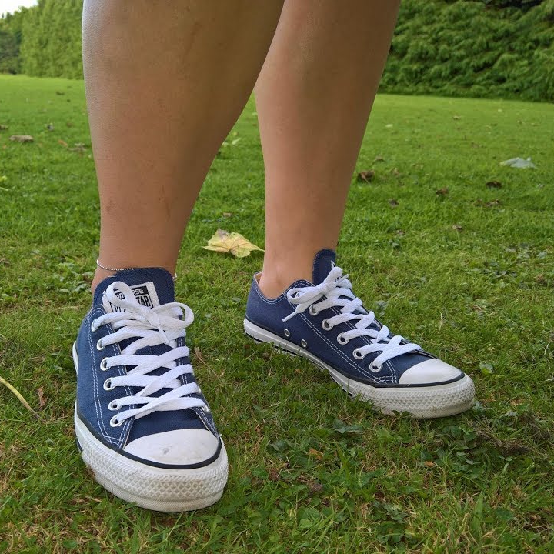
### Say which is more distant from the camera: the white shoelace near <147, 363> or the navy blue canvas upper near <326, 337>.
The navy blue canvas upper lies farther out.

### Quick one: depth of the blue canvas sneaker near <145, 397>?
I'd estimate 55.9 centimeters.

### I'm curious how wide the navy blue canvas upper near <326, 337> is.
I'd put it at 8.9 centimeters.

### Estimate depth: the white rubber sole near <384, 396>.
The white rubber sole near <384, 396> sits about 63.6 centimeters away.

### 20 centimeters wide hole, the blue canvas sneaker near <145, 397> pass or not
yep

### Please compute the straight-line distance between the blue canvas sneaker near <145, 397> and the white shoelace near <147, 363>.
I get 2.7 centimeters.

